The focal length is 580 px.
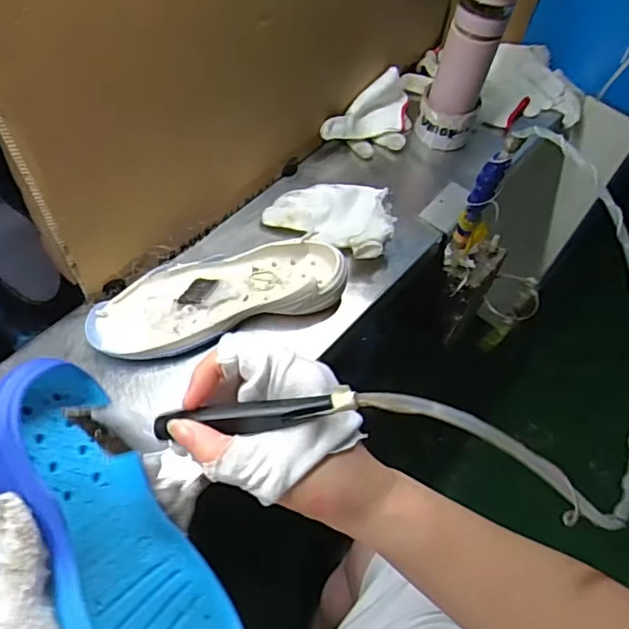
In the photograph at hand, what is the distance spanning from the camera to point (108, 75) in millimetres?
633

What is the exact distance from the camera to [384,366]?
126.8 cm

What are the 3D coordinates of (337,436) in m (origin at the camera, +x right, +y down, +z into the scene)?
(0.012, 0.063, 0.303)

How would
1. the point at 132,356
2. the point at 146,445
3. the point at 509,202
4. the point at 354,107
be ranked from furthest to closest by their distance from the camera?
the point at 509,202 > the point at 354,107 > the point at 132,356 > the point at 146,445

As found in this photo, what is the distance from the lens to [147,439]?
1.064 feet

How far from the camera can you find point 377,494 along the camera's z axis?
30.4 centimetres

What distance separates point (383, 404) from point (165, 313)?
1.355 ft

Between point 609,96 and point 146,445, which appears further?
point 609,96

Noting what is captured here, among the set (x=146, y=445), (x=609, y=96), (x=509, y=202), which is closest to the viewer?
(x=146, y=445)

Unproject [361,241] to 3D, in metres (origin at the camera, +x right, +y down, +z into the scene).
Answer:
(0.057, -0.089, 0.711)

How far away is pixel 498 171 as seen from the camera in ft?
2.114

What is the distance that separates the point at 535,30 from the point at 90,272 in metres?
0.774

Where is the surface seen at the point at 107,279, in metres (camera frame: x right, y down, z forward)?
(-0.230, -0.039, 0.647)

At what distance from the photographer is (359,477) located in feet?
0.991

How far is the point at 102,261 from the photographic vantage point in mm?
646

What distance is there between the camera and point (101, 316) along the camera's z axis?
0.636 metres

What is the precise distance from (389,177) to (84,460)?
0.659 meters

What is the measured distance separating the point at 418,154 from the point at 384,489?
0.683 metres

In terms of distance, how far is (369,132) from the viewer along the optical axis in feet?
2.770

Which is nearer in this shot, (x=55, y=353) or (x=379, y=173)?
(x=55, y=353)

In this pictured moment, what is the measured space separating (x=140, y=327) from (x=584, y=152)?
822 millimetres

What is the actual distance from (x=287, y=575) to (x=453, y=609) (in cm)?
84.8

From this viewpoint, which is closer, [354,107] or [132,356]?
[132,356]
